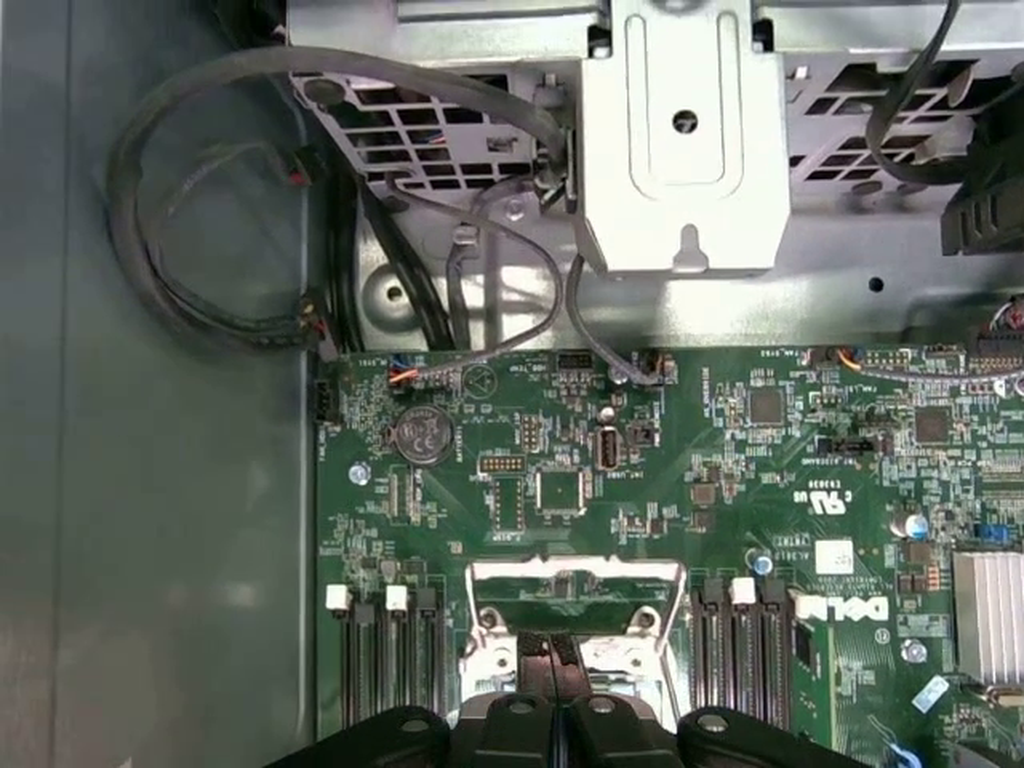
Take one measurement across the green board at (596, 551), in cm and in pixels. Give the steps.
True size ≈ 22.4 cm
Edge pixels: (319, 548), (949, 557)
Apparent size = √((949 - 319)² + (557 - 548)²) = 630 px
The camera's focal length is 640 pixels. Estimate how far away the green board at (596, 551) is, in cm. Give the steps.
Distance from the camera = focal length × true size / apparent size = 640 × 22.4 / 630 = 22.8 cm
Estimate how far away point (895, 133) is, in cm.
19.6
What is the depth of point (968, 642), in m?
0.213
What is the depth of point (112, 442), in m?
0.125
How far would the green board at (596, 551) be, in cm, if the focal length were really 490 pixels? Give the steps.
Distance from the camera = focal length × true size / apparent size = 490 × 22.4 / 630 = 17.4 cm
